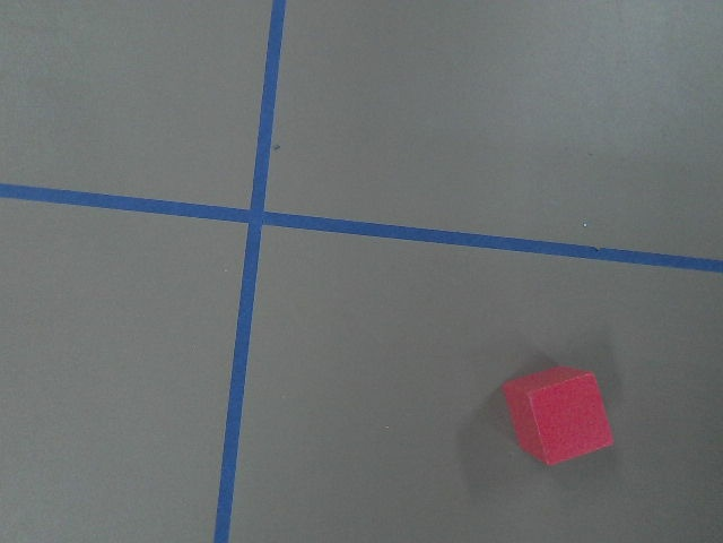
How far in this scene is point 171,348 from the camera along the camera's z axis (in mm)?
375

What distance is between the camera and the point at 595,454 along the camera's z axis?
0.40m

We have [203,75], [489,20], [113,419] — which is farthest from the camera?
[489,20]

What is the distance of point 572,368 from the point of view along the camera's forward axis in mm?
378

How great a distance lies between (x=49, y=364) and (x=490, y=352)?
319 millimetres

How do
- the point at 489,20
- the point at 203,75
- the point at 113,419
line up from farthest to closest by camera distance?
the point at 489,20 > the point at 203,75 > the point at 113,419

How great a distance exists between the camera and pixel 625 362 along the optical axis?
0.41 metres

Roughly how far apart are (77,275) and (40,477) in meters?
0.14

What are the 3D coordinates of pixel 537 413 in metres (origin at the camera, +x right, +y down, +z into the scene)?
(0.116, 0.092, 0.347)

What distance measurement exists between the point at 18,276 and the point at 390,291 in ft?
0.87

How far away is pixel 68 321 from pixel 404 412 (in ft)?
0.82

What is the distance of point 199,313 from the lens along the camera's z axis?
37.9 centimetres

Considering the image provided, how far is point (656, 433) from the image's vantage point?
40.7 centimetres

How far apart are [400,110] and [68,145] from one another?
24.6 centimetres

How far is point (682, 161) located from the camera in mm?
426

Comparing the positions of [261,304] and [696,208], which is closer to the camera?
[261,304]

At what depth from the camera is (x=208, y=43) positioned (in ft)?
1.29

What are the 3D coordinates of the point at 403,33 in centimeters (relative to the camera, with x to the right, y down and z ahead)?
(3.3, -18.8, 41.0)

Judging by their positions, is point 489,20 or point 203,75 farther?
point 489,20

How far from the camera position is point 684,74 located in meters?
0.43

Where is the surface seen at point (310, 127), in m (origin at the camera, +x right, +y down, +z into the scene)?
(-0.039, -0.111, 0.397)

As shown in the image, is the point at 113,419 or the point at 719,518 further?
the point at 719,518

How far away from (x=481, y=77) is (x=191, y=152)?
0.23 metres
